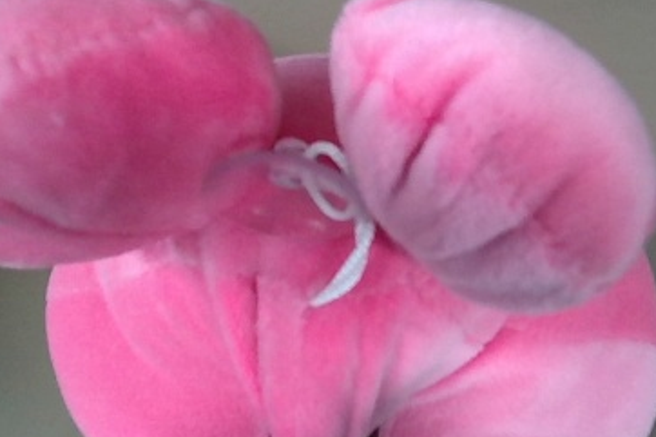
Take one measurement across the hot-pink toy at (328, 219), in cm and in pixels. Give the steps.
Real span ≈ 14.6 cm
Edges: (70, 408), (572, 42)
Span in the image = √((572 − 70)² + (408 − 42)²) = 621 px
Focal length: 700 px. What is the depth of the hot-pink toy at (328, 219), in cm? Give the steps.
Depth = focal length × real span / span in the image = 700 × 14.6 / 621 = 16.5 cm
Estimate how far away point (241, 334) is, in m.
0.149
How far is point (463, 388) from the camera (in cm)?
15.4
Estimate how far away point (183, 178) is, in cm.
14.5
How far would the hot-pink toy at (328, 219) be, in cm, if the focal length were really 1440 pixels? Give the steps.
Depth = focal length × real span / span in the image = 1440 × 14.6 / 621 = 33.9 cm
